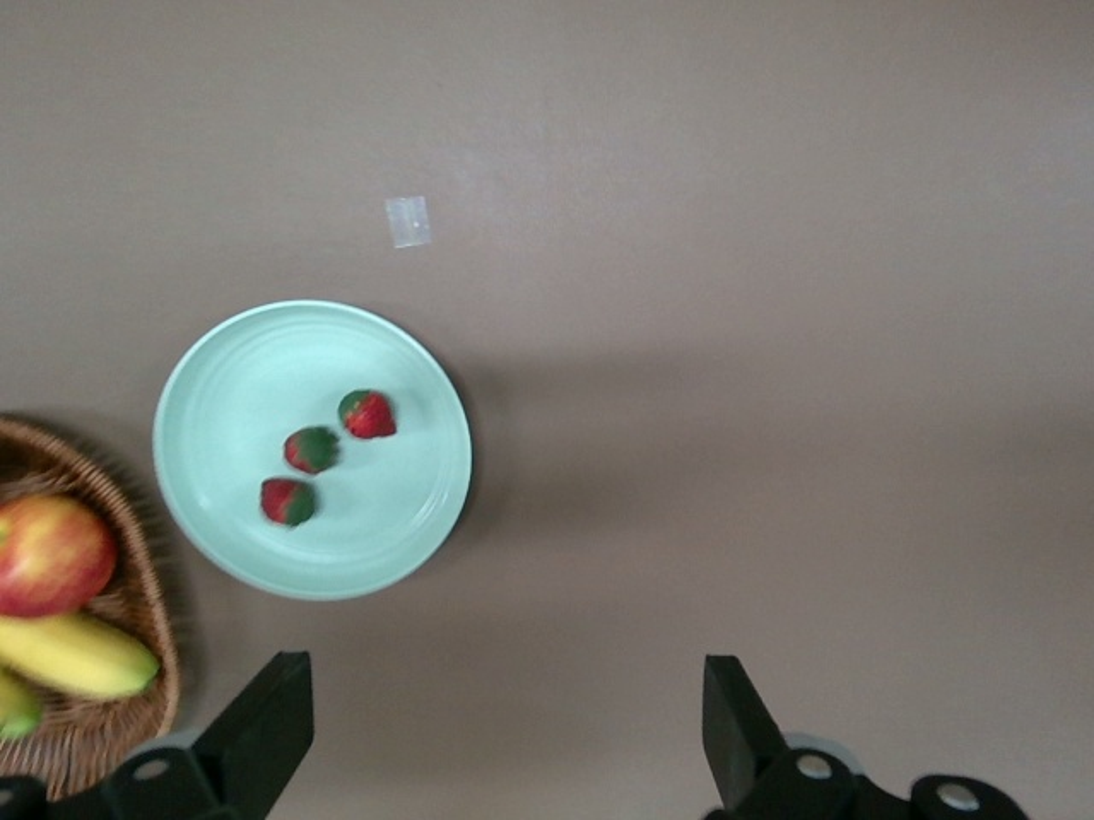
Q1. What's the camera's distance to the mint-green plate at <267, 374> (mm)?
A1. about 428 mm

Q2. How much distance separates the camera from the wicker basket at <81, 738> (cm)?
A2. about 46.5 cm

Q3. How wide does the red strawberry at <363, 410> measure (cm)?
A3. about 3.3 cm

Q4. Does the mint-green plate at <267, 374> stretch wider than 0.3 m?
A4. no

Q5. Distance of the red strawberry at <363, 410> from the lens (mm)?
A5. about 416 mm

